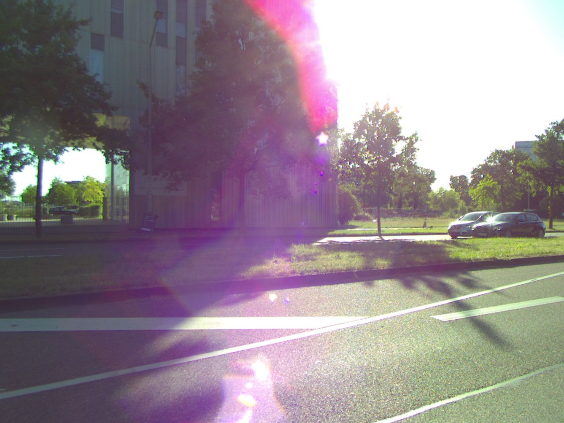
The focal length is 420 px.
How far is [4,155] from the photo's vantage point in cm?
1871

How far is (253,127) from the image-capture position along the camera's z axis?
979 inches

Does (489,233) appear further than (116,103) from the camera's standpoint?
No

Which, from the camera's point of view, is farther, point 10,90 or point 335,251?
point 10,90

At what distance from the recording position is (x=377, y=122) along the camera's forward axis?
1054 inches

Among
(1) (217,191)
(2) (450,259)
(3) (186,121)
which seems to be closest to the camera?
(2) (450,259)

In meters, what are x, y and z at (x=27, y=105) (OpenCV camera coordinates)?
(-9.86, -3.98, 16.81)

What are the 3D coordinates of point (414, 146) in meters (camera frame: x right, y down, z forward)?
(9.31, -4.34, 28.53)

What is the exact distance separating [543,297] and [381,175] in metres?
21.8

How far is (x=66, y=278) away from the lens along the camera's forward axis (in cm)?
653

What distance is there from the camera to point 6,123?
19.2m

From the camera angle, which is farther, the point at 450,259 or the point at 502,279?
the point at 450,259

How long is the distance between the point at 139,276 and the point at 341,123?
18089mm

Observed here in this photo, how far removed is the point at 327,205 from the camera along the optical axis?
34.7 m

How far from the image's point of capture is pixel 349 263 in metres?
8.53

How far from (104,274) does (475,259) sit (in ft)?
27.5

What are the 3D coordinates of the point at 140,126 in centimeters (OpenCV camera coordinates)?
(-754, -436, 2273)

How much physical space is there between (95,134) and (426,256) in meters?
18.4

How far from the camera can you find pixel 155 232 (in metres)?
24.2

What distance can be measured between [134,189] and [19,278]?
22.0 m

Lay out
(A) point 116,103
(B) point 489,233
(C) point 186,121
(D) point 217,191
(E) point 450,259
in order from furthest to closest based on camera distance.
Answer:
(D) point 217,191 > (A) point 116,103 > (C) point 186,121 > (B) point 489,233 > (E) point 450,259

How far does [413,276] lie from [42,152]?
17243 millimetres

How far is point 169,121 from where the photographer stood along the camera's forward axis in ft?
66.4
